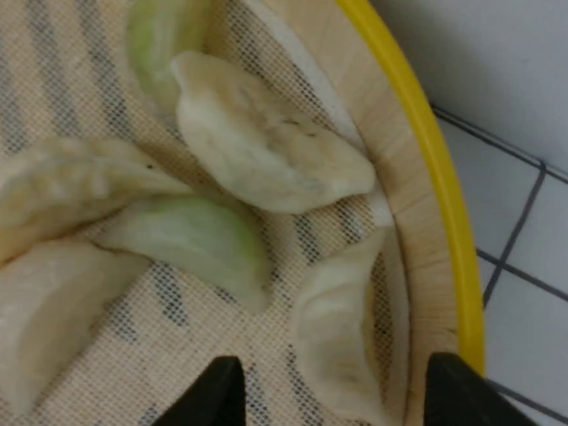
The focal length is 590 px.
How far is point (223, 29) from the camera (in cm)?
17.2
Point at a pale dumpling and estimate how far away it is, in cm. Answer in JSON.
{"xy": [276, 160], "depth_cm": 15.3}
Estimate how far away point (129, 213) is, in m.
0.16
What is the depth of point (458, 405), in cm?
9.5
